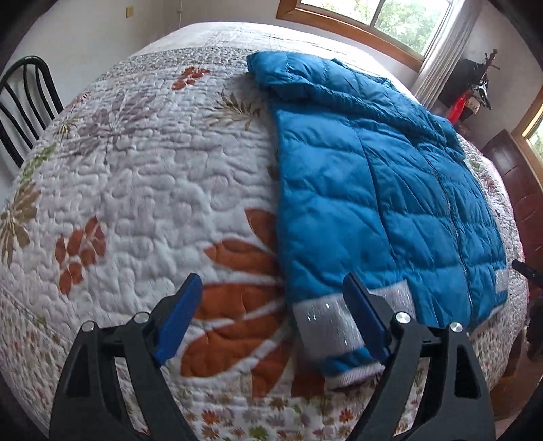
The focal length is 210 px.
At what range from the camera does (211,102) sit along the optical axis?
9.57 inches

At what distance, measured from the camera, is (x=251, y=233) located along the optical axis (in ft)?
0.54

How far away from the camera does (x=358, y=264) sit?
141 mm

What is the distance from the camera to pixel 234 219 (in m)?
0.17

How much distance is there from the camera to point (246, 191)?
0.18 meters

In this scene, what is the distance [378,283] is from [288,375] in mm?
93

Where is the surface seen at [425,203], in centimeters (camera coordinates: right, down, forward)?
(17.4, -2.3, 19.2)

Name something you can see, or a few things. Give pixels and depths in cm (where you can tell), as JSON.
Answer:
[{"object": "black chair", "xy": [50, 86]}, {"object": "white-grey hem band", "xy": [326, 322]}, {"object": "quilted bed", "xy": [143, 176], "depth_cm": 17.1}]

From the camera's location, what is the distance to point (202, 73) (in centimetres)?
28.8

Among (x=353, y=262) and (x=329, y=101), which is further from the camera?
(x=329, y=101)

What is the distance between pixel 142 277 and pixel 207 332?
63 mm

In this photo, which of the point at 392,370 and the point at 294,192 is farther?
the point at 294,192

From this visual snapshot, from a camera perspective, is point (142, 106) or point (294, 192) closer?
point (294, 192)

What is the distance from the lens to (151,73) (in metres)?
0.28

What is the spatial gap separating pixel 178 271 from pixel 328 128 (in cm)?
21.2

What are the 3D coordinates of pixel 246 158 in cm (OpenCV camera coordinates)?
(-2.6, -6.5, 20.1)

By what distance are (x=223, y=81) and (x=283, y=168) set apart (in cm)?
23.3

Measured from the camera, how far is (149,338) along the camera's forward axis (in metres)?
0.06
